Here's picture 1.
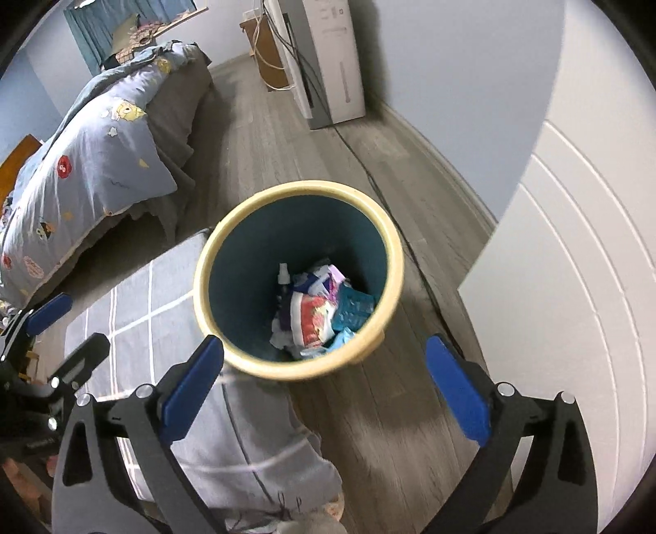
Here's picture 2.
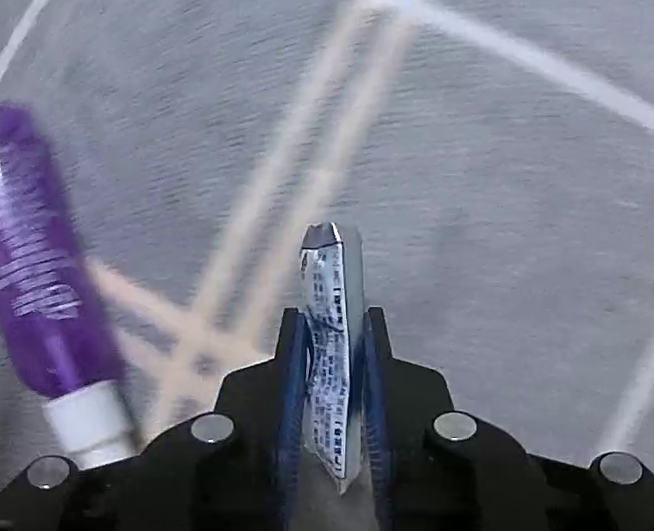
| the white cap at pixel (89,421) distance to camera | 137 mm. |
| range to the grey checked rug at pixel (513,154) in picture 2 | 141 mm. |
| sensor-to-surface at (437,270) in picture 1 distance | 519 mm. |
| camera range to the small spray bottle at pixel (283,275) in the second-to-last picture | 457 mm. |
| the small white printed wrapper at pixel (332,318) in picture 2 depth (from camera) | 117 mm. |
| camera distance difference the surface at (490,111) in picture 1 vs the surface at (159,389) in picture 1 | 267 mm. |
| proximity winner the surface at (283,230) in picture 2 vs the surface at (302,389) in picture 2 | The surface at (302,389) in picture 2. |
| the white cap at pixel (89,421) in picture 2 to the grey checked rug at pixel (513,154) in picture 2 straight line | 143 mm. |
